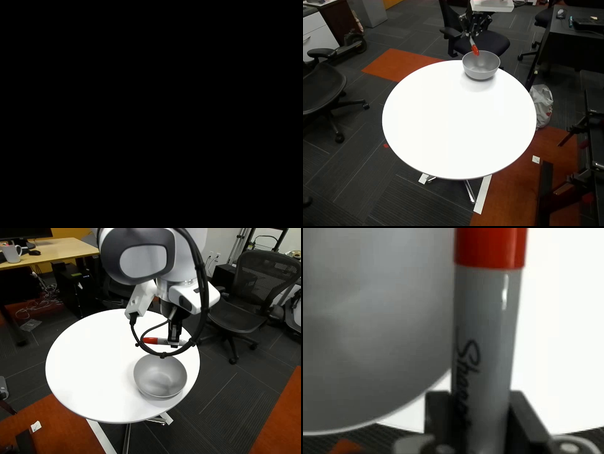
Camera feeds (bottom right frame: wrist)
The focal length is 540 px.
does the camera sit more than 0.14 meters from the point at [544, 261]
Yep.

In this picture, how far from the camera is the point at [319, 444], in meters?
Around 1.286 meters.

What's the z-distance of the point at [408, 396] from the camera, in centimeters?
Around 28.0 centimeters.

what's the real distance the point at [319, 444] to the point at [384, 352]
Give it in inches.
Around 41.5 inches.

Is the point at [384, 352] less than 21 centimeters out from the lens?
Nope.

